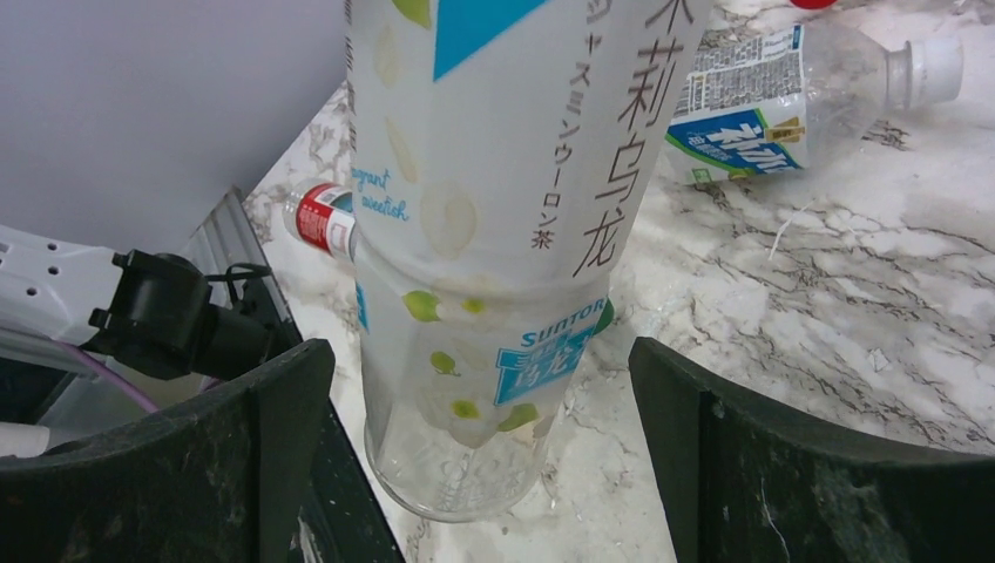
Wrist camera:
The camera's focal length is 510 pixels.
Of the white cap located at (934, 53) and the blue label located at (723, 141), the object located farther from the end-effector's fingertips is the white cap.
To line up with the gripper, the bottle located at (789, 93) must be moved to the left in this image.
